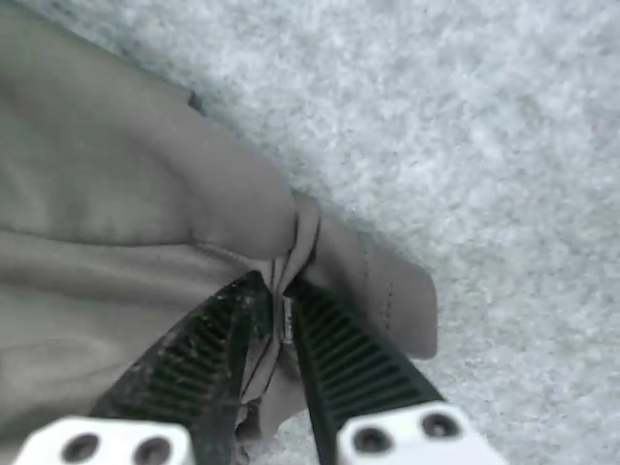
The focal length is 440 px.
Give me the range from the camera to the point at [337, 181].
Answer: 10.4 centimeters.
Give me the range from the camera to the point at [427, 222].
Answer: 10.8 centimeters.
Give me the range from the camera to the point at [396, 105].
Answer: 9.4 centimeters.
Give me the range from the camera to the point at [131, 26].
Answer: 9.0 centimeters.
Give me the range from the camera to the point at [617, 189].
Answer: 10.1 centimeters.
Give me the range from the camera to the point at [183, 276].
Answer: 12.8 centimeters.
